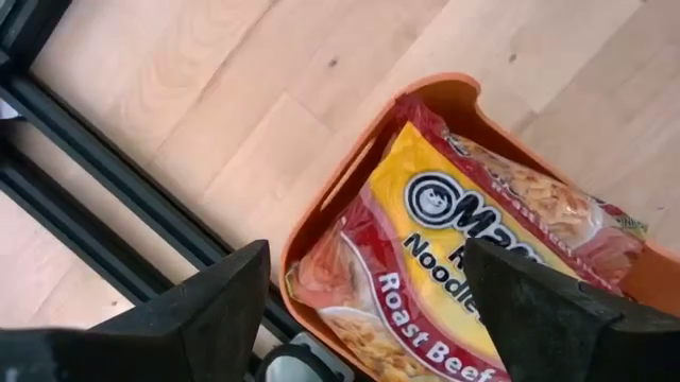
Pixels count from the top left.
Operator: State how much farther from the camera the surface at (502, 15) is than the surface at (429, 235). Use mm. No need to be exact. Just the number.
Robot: 83
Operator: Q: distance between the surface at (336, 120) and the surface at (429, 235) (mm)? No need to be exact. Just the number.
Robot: 126
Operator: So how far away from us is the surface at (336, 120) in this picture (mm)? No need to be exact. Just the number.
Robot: 232
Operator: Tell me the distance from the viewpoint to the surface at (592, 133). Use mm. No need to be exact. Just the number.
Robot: 218
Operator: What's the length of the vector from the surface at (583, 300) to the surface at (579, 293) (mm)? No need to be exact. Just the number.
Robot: 3
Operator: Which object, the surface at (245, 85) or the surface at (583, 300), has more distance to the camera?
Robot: surface at (245, 85)
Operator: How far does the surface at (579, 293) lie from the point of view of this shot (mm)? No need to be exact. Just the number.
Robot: 67
